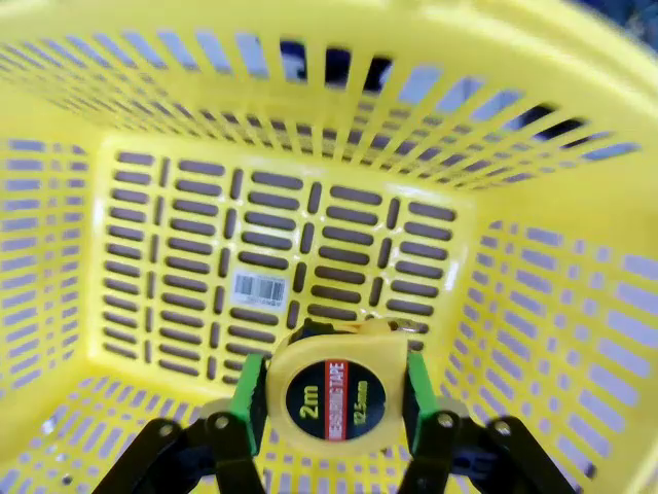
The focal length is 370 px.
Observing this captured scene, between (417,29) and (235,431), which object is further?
(235,431)

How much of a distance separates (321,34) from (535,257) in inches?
6.38

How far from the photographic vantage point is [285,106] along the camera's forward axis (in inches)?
5.40

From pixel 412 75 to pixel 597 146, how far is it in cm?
6.8

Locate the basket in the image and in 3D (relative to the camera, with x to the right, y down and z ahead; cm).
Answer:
[185, 237], at (-10.0, -1.3, 24.8)

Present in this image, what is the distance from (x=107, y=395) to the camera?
236 mm

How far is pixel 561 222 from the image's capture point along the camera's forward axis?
163 millimetres

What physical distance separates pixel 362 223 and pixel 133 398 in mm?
214

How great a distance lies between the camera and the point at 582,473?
0.371 feet

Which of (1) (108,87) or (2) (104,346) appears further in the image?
(2) (104,346)

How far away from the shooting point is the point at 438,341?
0.262m

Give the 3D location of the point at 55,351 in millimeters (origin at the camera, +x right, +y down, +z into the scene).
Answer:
(-203, 70, 218)

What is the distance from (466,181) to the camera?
0.681ft

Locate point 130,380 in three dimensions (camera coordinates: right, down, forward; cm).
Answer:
(-16.1, 9.9, 26.1)

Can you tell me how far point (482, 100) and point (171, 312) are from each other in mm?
246

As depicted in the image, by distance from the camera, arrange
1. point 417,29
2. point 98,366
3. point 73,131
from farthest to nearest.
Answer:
point 98,366, point 73,131, point 417,29

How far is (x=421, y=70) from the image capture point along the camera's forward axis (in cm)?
8.8

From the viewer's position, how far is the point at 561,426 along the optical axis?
0.135 metres

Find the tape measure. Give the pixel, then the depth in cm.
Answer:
[332,382], 12.5 cm
